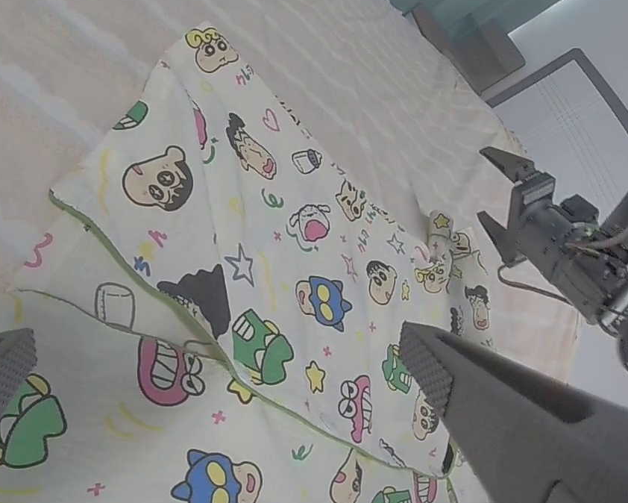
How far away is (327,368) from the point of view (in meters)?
0.299

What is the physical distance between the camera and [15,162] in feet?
0.513

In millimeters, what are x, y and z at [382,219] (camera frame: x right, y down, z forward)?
(77, -34, 438)

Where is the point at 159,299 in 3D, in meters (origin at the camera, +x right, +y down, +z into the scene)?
(-0.081, 0.028, 0.199)

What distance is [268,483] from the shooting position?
22.7 cm

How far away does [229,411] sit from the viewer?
22.0cm

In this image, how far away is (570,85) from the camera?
1221mm

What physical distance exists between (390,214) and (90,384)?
0.373 metres

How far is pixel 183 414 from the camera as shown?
0.194 m

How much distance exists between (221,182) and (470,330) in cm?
39.3

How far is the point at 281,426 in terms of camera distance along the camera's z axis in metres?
0.248

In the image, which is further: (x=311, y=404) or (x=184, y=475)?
(x=311, y=404)

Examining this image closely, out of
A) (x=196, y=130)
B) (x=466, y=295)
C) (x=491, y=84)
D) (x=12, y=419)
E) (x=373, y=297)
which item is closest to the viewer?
(x=12, y=419)

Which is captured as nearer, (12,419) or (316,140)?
(12,419)

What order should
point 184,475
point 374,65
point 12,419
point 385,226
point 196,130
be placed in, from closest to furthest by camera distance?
point 12,419 < point 184,475 < point 196,130 < point 385,226 < point 374,65

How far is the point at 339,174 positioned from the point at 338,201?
0.034 metres

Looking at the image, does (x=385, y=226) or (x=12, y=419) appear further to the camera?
(x=385, y=226)

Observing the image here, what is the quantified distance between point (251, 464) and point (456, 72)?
3.981ft

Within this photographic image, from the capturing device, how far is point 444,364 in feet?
0.297

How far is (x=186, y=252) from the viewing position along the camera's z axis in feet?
0.723

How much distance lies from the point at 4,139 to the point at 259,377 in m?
0.205

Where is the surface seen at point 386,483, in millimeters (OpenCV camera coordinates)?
(66, 193, 316)

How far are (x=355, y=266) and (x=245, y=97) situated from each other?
184 mm
